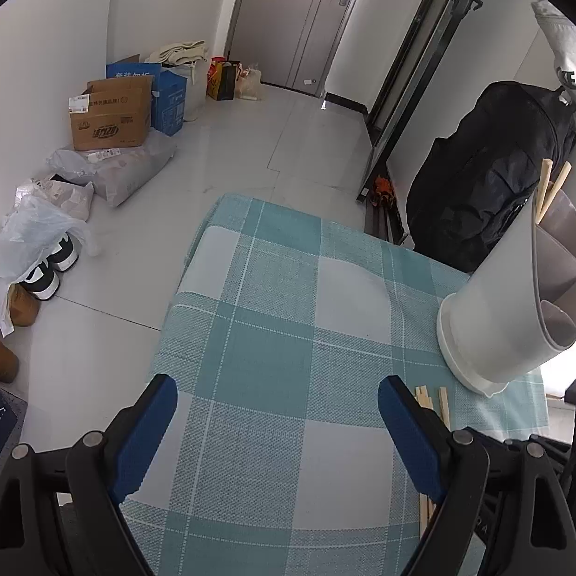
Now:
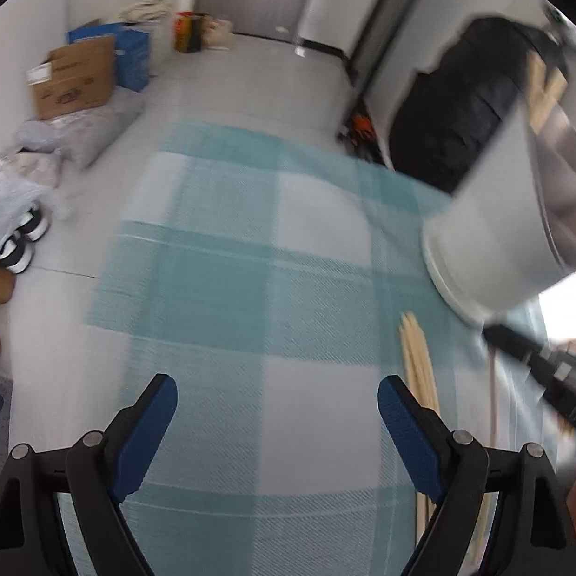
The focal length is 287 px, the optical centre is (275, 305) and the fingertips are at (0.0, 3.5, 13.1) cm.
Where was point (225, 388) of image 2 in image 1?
[270, 444]
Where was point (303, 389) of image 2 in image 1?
[333, 447]
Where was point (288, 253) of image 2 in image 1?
[324, 331]
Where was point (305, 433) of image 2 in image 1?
[333, 481]
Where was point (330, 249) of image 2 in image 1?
[358, 328]
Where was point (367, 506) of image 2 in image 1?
[378, 541]
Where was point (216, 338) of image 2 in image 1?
[264, 402]
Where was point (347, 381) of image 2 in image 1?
[369, 441]
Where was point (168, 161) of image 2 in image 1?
[219, 236]
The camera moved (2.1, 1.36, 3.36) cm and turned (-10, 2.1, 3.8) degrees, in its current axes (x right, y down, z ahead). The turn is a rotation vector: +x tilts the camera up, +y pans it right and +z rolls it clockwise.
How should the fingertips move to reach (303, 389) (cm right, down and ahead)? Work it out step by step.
Same point in image 1: (333, 447)
Lens distortion: too large to triangulate
Depth by eye ≈ 14.9 cm
Right of the camera ≈ 1.5 cm
Down from the camera ≈ 4.6 cm
From the fingertips = (right, down, depth) − fingertips = (1.5, 4.6, 14.9) − (0.0, 3.5, 13.1) = (1.5, 1.1, 1.8) cm
Between the fingers? maybe
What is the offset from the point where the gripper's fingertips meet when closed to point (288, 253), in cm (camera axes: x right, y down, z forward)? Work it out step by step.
Same point in image 1: (324, 331)
Lens distortion: small
Without the rotation = (324, 331) rotated by (10, -2.1, -3.8) degrees = (313, 278)
Parallax in x = 313 − 288 = 25 px
Pixels from centre = 313 − 275 = 38 px
Depth = (focal length × move right − pixels from centre × move ahead) / parallax = (287 × 2.1 − 38 × 3.36) / 25 = (602.7 − 127.68) / 25 = 475.02 / 25 = 19.0 cm
Right of the camera = (x − centre x) × depth / focal length = (288 − 275) × 19.0 / 287 = 0.9 cm
Down from the camera = (y − centre y) × depth / focal length = (253 − 305) × 19.0 / 287 = -3.4 cm
From the fingertips = (right, down, depth) − fingertips = (0.9, -3.4, 19.0) − (0.0, 3.5, 13.1) = (0.9, -6.9, 5.9) cm
Between the fingers? no
